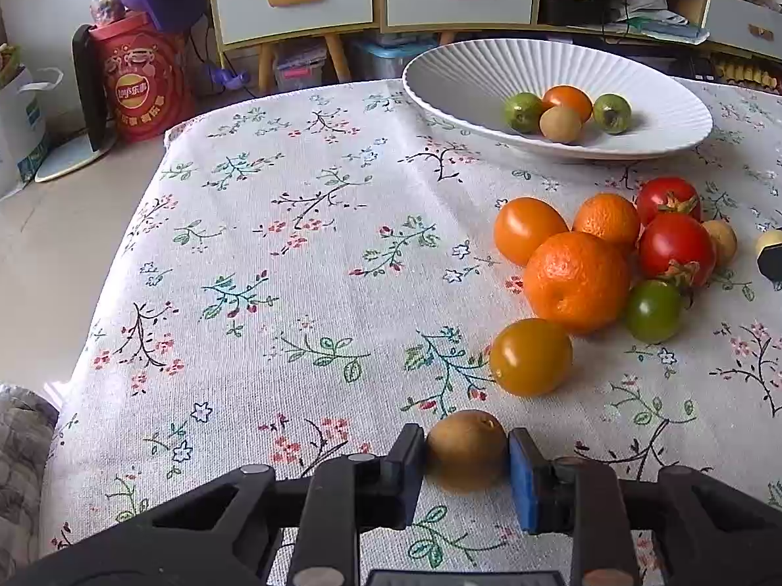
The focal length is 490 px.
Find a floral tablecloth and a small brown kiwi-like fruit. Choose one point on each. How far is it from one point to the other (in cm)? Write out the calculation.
Floral tablecloth: at (269, 283), depth: about 21.7 cm
Small brown kiwi-like fruit: at (468, 449), depth: about 13.9 cm
Difference across the image: about 10.8 cm
Depth difference = 21.7 - 13.9 = 7.8 cm
Distance = sqrt(difference across the image^2 + depth difference^2) = sqrt(10.8^2 + 7.8^2) = 13.3 cm
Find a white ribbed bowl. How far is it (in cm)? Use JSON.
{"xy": [453, 73], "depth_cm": 32.2}
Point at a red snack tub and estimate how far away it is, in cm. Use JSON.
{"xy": [144, 86], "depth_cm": 91.1}
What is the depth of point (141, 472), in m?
0.15
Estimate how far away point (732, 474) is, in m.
0.16
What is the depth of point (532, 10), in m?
1.02
